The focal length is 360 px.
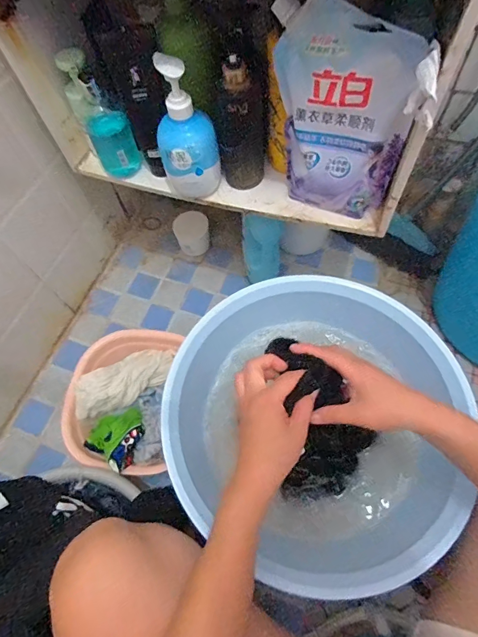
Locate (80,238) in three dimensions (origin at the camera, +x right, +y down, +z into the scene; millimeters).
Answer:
(-366, -185, 828)

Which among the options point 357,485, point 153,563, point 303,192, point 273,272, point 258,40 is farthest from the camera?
point 273,272

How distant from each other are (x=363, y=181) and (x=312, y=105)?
0.395 ft

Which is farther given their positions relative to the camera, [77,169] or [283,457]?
[77,169]

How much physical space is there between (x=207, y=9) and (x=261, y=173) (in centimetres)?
22.4

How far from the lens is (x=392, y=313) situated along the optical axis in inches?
20.73

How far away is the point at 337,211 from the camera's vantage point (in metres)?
0.555

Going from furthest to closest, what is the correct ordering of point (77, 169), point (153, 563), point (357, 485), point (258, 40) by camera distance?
point (77, 169)
point (357, 485)
point (258, 40)
point (153, 563)

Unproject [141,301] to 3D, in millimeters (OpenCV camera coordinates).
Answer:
(-246, -42, 911)

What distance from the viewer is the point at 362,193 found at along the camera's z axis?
0.520m

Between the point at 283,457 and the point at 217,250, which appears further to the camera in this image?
the point at 217,250

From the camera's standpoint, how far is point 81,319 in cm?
88.4

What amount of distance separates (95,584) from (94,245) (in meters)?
0.741

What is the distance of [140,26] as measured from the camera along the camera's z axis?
1.493 feet

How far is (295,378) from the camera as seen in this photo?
37.0 centimetres

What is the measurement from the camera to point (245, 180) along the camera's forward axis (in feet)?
1.996

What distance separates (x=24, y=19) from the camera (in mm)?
484

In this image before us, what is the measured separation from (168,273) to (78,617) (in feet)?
2.436

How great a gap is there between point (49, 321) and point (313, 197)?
2.094 ft

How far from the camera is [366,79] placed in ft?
1.358

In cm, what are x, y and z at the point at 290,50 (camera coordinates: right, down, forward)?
(6.2, -32.2, 43.2)

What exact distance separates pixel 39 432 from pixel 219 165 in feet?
2.145

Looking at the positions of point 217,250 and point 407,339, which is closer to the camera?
point 407,339
